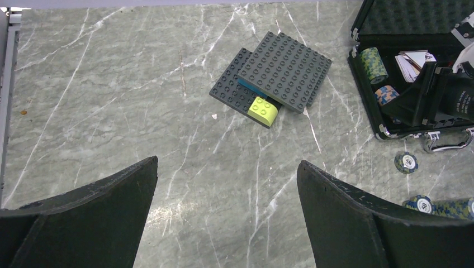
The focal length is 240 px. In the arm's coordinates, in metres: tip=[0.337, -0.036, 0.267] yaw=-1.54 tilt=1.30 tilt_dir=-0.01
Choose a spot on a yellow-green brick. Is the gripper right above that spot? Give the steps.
Yellow-green brick: at (262, 111)
Going straight down, the gripper lands at: (208, 209)
Error right in the picture ≈ 0.083 m
Error up in the picture ≈ 0.165 m
Picture right, in the arm's axes = (cos(yaw), sin(yaw)) = (cos(-1.54), sin(-1.54)) = (0.031, -1.000)
Picture up, in the arm's axes = (-sin(yaw), cos(yaw)) = (1.000, 0.031)
Move = error right · picture right + error up · picture up = 0.083 · (0.031, -1.000) + 0.165 · (1.000, 0.031) = (0.168, -0.078) m
New position = tip + move = (0.337, -0.036) + (0.168, -0.078) = (0.505, -0.114) m
Length of the move = √(0.168² + (-0.078)²) = 0.185 m
Lined up (within 0.02 m)? 0.185 ≥ 0.02, so no
